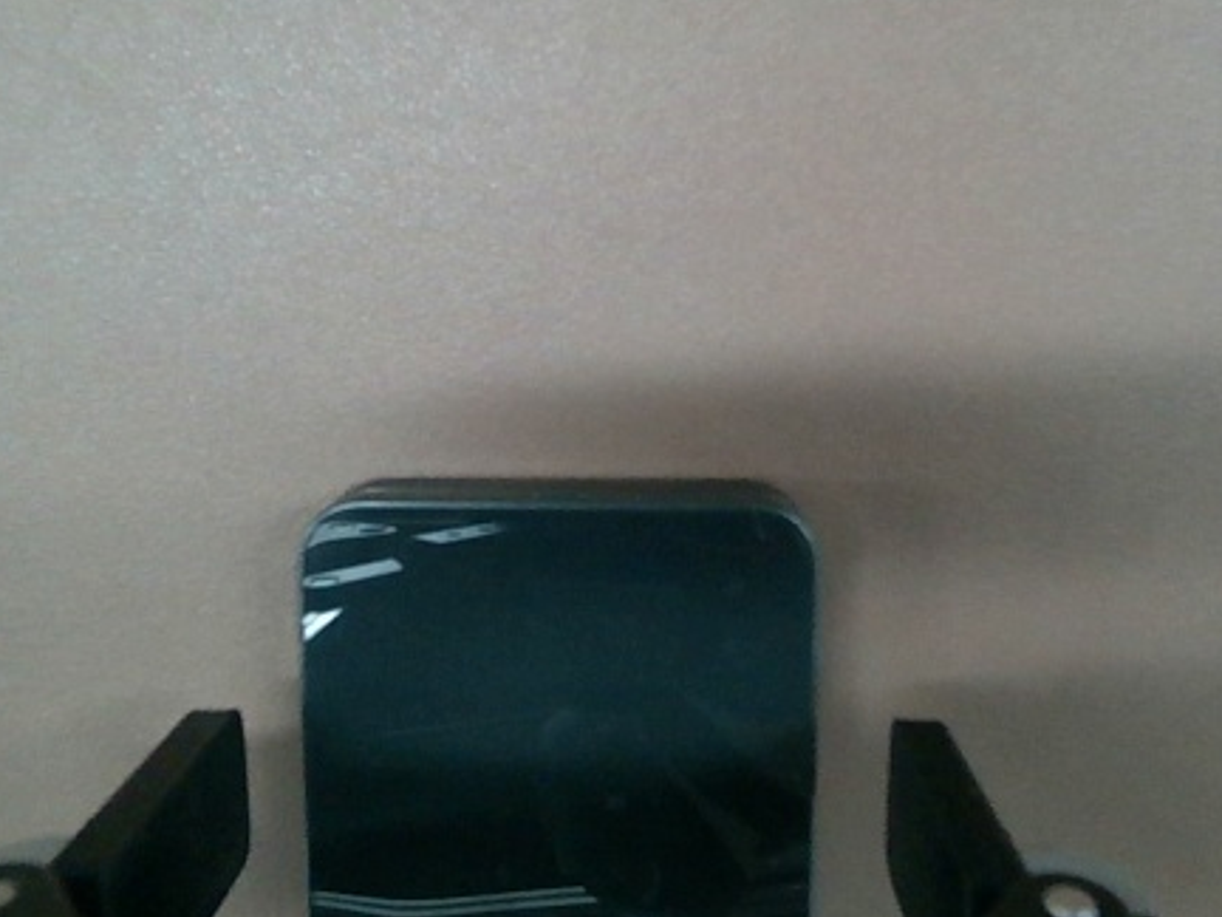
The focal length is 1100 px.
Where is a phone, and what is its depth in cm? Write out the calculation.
Pixel: (564, 737)
Opposite edges: (306, 751), (813, 751)
Apparent size = 813 - 306 = 507 px
Real size ≈ 7.0 cm
Depth = focal length * real size / apparent size = 1100 * 7.0 / 507 = 15.2 cm
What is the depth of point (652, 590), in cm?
14.9
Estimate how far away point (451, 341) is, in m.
0.162
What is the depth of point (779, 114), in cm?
16.0
